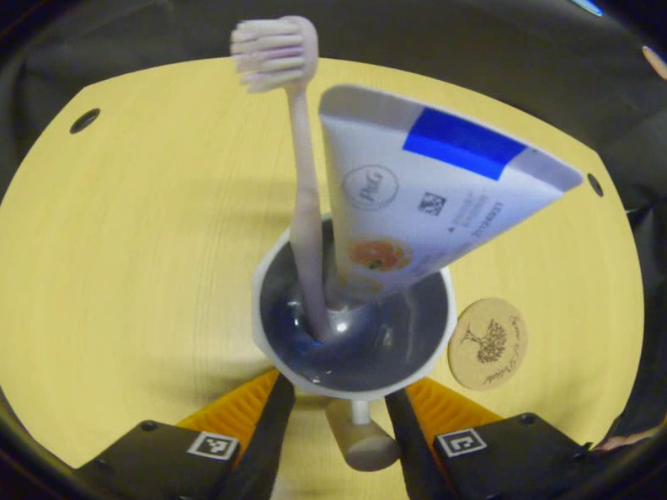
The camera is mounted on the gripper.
Is it more than 30 cm from the camera to the yellow table at (120, 278)? Reply YES or NO. NO
Check: the round wooden coaster at (488, 343) nearer than 40 cm to camera? Reply YES or NO. YES
I need to know if the spot at (149, 210) is closer than 8.3 cm to the camera. Reply YES or NO. NO
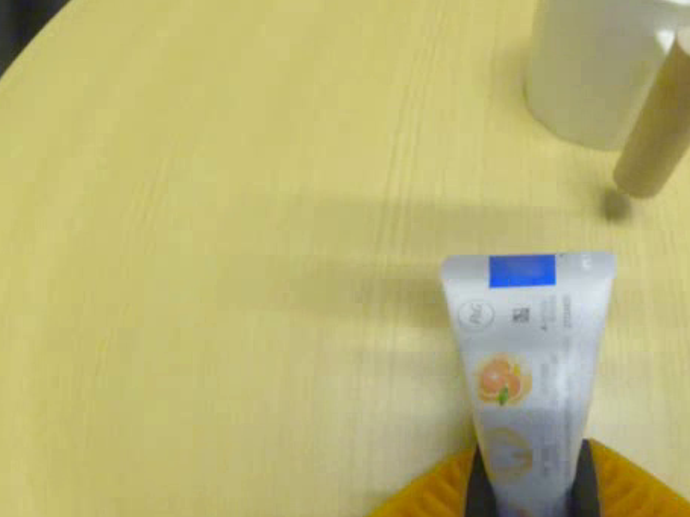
Is it more than 20 cm from the camera to the toothpaste at (523, 364)? Reply YES or NO. NO
Check: the spot at (354, 437) nearer than 8 cm to camera? Reply YES or NO. NO
I need to know if the cup at (616, 31) is closer than 8.8 cm to the camera. Reply YES or NO. NO
